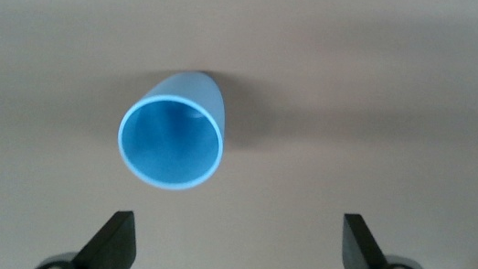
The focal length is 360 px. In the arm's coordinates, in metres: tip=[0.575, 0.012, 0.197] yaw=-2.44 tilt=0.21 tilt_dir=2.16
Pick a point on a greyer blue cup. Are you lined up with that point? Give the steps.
Greyer blue cup: at (170, 136)
Where the gripper would land: (257, 88)
Error right in the image ≈ -0.080 m
Error up in the image ≈ -0.032 m
Image right, in the arm's axes = (cos(yaw), sin(yaw)) = (cos(-2.44), sin(-2.44)) = (-0.764, -0.645)
Image up, in the arm's axes = (-sin(yaw), cos(yaw)) = (0.645, -0.764)
Move = error right · image right + error up · image up = -0.080 · (-0.764, -0.645) + (-0.032) · (0.645, -0.764) = (0.040, 0.076) m
Goal = tip + move = (0.575, 0.012) + (0.040, 0.076) = (0.615, 0.088) m
Distance to move = √(0.040² + 0.076²) = 0.086 m
Lined up (within 0.02 m)? 0.086 ≥ 0.02, so no
